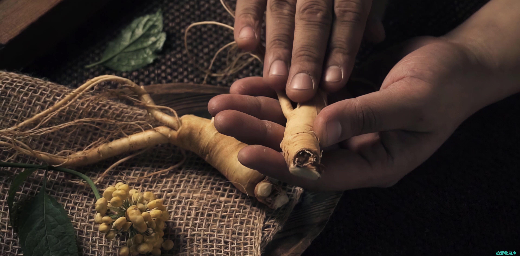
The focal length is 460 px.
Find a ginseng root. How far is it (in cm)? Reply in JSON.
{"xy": [302, 136], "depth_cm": 31.5}
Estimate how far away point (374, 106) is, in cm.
33.6
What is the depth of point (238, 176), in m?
0.40
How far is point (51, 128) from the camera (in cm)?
41.9
